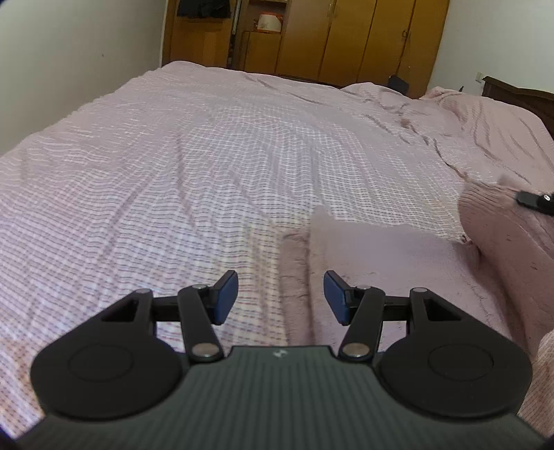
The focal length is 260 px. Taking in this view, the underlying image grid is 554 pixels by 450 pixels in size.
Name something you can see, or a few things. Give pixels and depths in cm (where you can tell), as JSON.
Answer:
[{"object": "wooden wardrobe", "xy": [350, 38], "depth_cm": 214.1}, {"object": "sweater", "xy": [398, 263], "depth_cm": 28.0}, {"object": "bed", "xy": [194, 180], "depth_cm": 33.9}, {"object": "dark headboard", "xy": [519, 97]}]

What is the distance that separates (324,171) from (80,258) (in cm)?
38.1

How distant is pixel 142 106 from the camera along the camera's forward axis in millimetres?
540

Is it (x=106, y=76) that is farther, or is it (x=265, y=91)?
(x=106, y=76)

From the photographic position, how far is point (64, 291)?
0.170 m

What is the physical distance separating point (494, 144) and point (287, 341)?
50.08 inches

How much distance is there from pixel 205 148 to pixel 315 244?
0.258 m

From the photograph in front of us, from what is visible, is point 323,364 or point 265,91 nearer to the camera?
point 323,364

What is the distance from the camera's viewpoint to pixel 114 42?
172.8 centimetres

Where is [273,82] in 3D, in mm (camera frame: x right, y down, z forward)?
(-24, -589, 1019)

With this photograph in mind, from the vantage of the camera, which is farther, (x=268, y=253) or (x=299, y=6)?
(x=299, y=6)

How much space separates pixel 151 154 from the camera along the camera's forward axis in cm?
37.3

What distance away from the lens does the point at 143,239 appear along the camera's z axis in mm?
244

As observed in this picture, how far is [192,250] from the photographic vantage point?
251 mm

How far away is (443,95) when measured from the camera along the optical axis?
1269 millimetres

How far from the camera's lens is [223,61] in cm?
248.1

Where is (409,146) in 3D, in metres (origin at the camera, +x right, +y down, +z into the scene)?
(0.385, -0.217, 0.688)

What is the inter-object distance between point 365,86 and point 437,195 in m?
0.956
